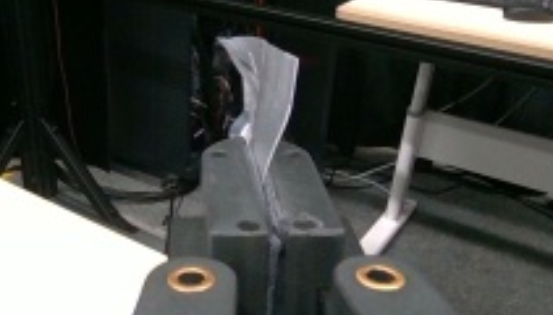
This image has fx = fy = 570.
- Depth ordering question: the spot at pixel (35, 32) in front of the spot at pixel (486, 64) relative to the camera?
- No
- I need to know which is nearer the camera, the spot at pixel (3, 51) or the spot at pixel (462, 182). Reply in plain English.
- Of the spot at pixel (3, 51) and the spot at pixel (462, 182), nearest the camera position is the spot at pixel (3, 51).
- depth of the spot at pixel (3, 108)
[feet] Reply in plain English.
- The spot at pixel (3, 108) lies at roughly 5 ft from the camera.
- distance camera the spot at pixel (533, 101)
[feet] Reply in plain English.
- The camera sees the spot at pixel (533, 101) at a depth of 6 ft.
